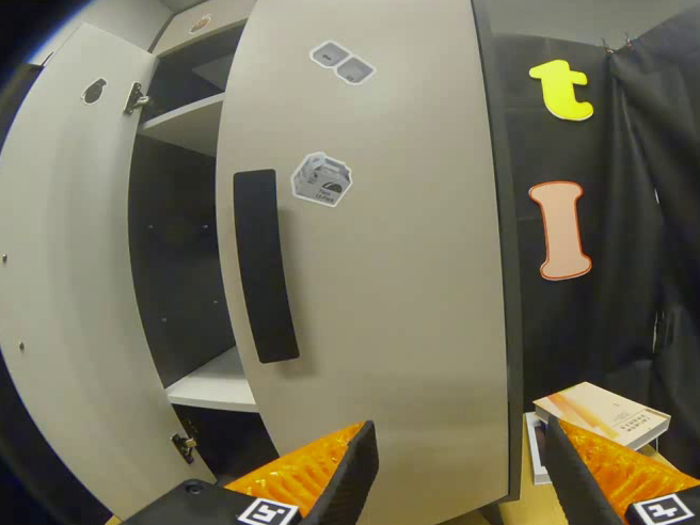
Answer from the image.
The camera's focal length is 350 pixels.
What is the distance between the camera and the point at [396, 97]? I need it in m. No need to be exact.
Estimated at 0.27 m.
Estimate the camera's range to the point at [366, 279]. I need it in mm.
Approximately 283 mm.
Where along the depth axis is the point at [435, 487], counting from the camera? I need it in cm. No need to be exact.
That's 30 cm.
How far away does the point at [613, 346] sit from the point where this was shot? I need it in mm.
That's 719 mm.
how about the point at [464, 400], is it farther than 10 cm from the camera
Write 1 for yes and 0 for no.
1
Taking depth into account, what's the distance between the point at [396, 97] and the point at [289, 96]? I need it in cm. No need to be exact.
Roughly 10 cm in a straight line.
